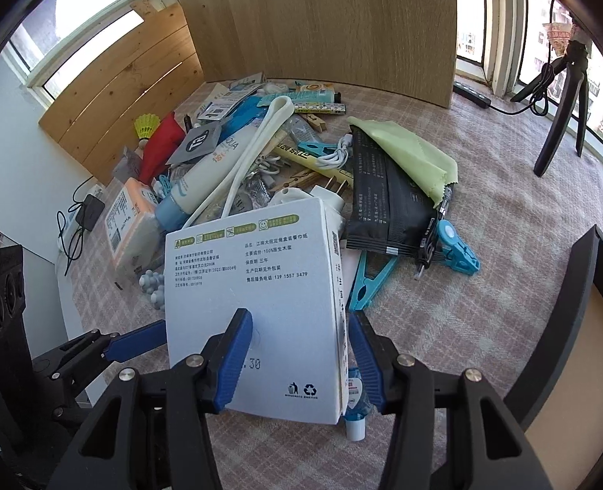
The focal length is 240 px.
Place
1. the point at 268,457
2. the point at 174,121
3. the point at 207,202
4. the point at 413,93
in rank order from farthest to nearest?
the point at 174,121
the point at 413,93
the point at 207,202
the point at 268,457

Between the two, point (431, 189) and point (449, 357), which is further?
point (431, 189)

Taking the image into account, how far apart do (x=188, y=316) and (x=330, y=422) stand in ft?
0.342

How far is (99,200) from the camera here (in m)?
0.357

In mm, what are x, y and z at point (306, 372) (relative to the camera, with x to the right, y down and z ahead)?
(3, 61, 104)

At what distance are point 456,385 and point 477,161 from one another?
0.232 m

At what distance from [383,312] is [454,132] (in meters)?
0.223

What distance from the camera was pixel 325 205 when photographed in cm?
12.4

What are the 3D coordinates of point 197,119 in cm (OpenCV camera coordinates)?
(-16.0, -19.5, 31.1)

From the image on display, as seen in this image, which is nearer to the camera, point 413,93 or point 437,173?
point 437,173

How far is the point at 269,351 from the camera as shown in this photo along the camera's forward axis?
4.45 inches

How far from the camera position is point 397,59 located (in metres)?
0.225

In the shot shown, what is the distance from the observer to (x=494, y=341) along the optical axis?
0.128 meters

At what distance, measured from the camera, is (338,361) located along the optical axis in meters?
0.102

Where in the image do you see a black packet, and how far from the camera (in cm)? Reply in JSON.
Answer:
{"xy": [380, 202], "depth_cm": 17.5}

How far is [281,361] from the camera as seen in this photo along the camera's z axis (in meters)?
0.110

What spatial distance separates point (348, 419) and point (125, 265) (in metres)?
0.264

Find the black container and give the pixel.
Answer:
[572, 324]

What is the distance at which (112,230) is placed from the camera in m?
0.236
